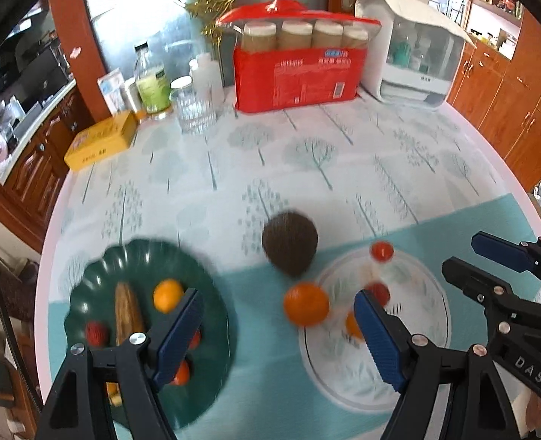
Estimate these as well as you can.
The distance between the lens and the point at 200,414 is 0.155 m.
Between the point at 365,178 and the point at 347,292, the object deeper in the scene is the point at 365,178.
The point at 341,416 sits 0.170 m from the camera.
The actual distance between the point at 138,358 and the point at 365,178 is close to 0.363 m.
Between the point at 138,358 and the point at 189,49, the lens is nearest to the point at 138,358.
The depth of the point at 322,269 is 0.266 m.
